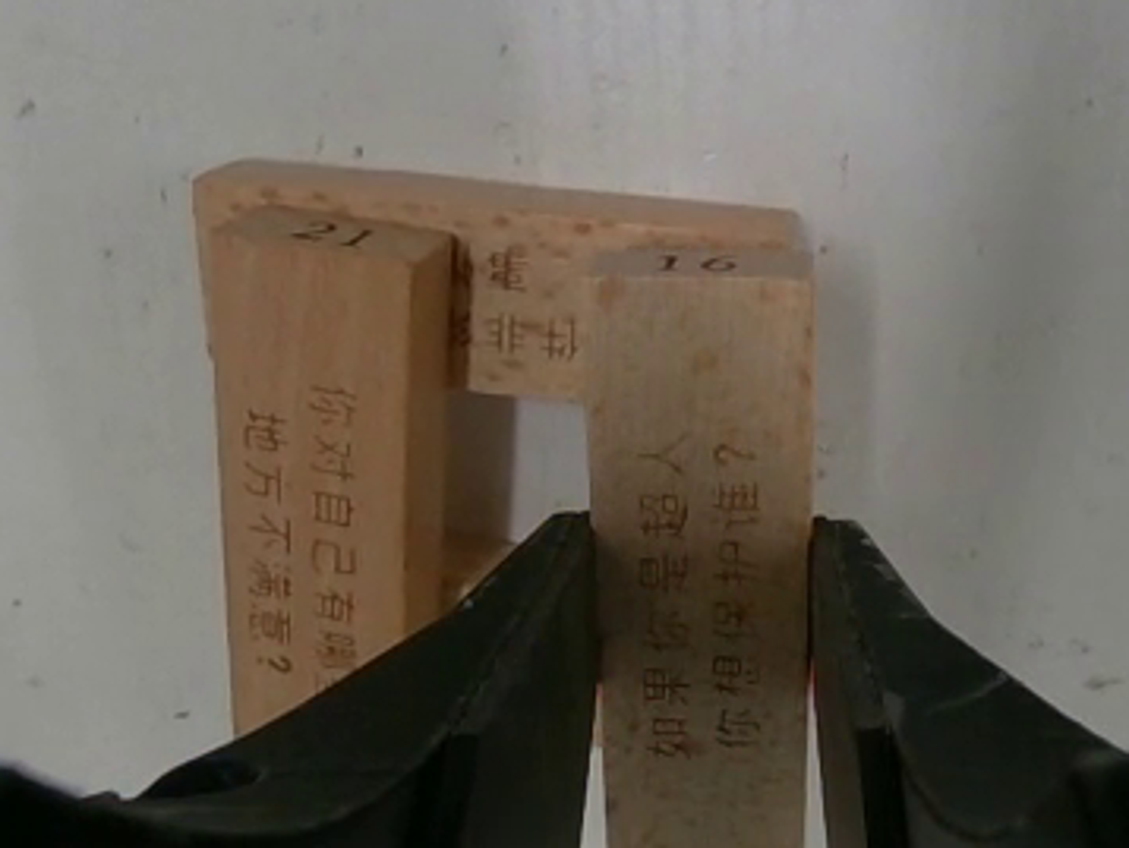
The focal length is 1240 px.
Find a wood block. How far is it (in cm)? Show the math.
Position in the image: (323, 301)
Edges: (222, 471), (443, 471)
Span in pixels = 443 - 222 = 221 px
Real span ≈ 2.6 cm
Distance from the camera = focal length * real span / span in pixels = 1240 * 2.6 / 221 = 14.6 cm
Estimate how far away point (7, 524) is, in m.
0.191
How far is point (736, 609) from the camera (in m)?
0.142
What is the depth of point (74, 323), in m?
0.177
